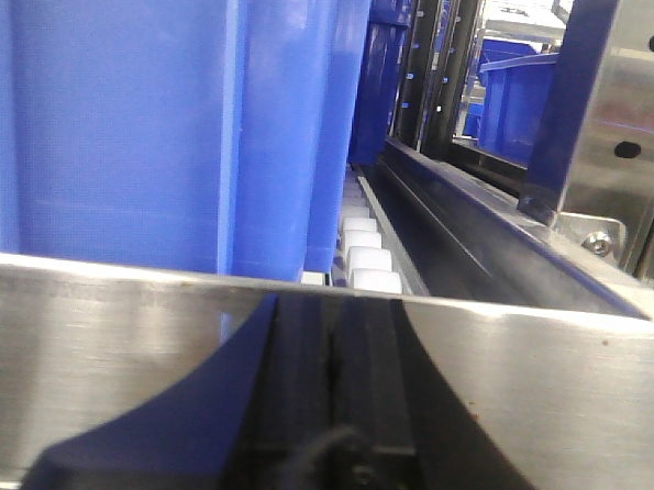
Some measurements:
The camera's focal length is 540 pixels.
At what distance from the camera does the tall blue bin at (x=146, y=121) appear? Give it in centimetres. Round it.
17 centimetres
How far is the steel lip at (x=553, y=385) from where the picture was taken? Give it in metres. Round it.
0.18 metres
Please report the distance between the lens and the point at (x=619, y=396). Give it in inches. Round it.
7 inches
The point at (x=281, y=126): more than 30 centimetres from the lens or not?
No
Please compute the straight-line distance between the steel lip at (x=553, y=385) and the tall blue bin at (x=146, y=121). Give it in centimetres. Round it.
15 centimetres
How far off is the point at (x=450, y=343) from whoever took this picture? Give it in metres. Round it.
0.18 metres
